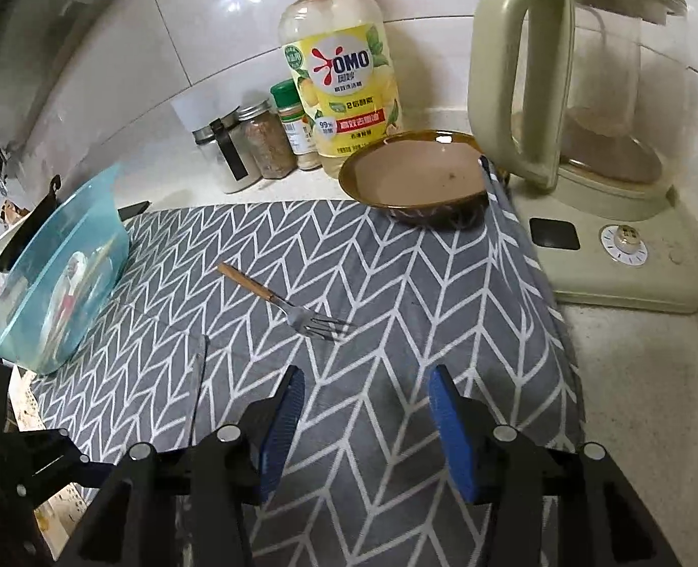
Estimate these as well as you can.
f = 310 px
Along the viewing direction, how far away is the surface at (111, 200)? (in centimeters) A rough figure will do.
31 cm from the camera.
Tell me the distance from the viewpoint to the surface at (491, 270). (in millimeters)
Estimated at 198 mm.
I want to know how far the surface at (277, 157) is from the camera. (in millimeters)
354 mm, roughly.
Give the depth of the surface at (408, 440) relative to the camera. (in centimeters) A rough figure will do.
It's 14 cm away.
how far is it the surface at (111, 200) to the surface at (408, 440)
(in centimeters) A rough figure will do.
Just about 43 cm.
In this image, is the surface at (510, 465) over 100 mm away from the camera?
no
